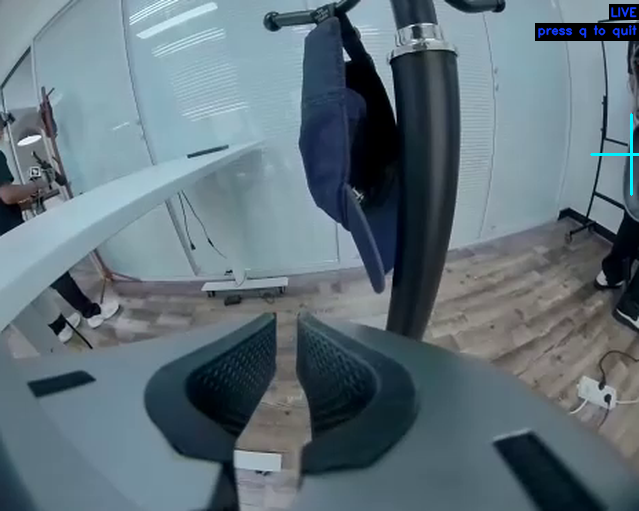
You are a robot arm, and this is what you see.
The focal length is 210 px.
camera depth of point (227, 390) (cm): 7
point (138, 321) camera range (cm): 105
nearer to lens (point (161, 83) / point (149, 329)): point (161, 83)
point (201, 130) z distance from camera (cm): 83
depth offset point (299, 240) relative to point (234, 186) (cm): 23
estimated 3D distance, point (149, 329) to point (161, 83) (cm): 143
